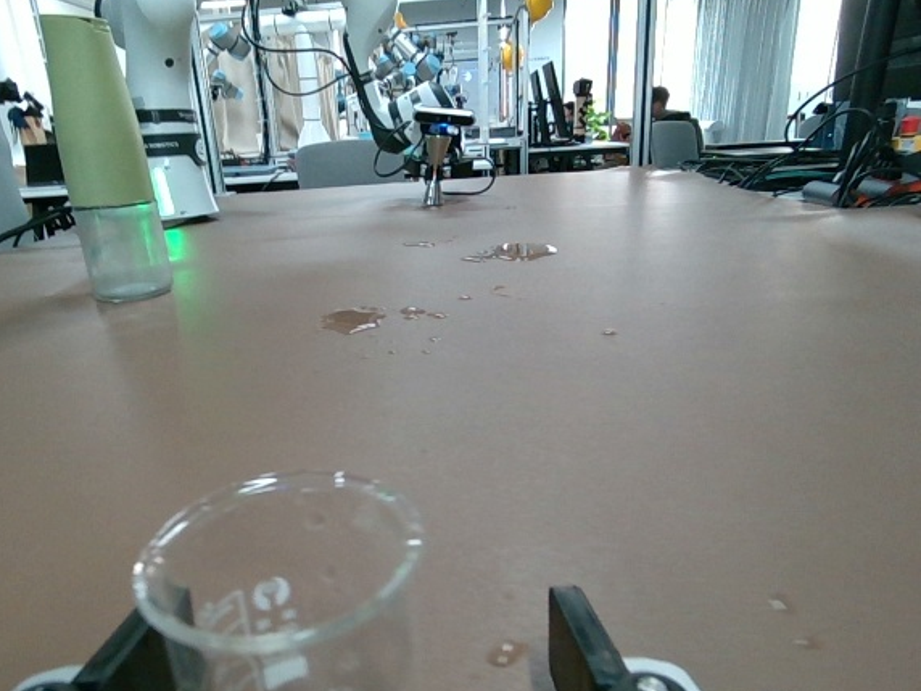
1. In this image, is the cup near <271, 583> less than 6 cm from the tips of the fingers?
Yep
